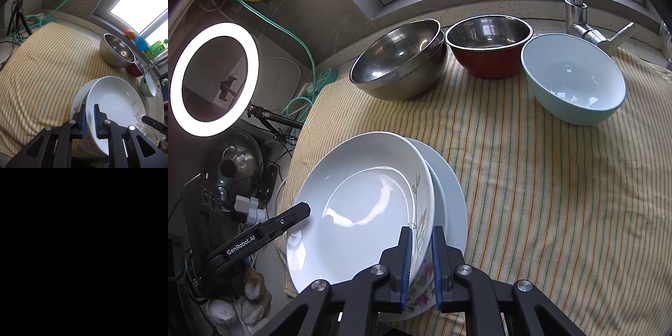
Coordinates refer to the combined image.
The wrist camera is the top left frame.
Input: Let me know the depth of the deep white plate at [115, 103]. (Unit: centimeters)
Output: roughly 16.9 cm
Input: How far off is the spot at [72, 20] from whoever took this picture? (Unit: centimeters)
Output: roughly 36.2 cm
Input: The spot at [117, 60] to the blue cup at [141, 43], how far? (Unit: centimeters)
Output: roughly 37.0 cm
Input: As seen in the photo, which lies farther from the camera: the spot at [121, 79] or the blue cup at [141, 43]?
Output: the blue cup at [141, 43]
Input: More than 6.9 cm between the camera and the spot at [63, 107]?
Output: yes
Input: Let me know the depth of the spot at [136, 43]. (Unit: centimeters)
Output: roughly 40.5 cm
